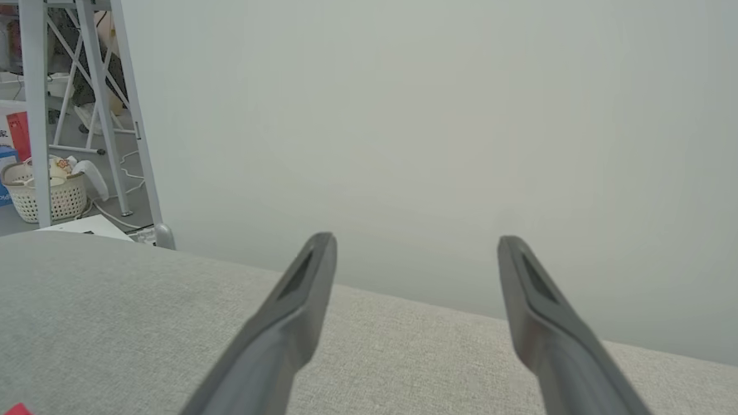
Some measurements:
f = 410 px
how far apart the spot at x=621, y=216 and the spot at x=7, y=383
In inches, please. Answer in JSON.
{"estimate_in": 23.6}
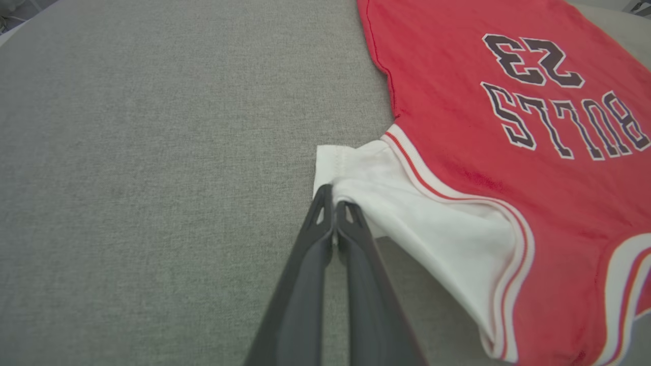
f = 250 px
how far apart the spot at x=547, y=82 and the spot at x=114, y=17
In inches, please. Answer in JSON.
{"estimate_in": 16.1}
